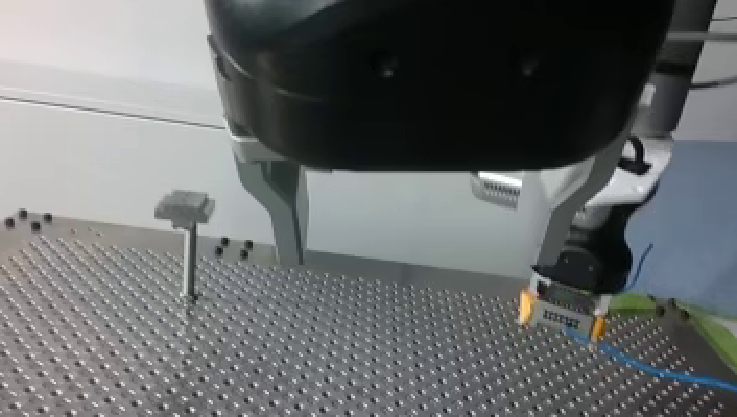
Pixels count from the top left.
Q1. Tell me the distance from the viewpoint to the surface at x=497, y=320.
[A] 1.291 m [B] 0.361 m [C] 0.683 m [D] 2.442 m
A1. C

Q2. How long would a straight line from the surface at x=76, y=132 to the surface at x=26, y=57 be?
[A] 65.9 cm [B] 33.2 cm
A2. B

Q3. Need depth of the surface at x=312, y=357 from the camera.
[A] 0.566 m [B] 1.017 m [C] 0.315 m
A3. A

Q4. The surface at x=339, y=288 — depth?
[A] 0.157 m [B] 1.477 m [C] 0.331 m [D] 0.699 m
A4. D

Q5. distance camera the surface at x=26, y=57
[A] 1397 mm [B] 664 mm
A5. A

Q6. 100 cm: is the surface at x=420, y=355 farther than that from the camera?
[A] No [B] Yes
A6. A

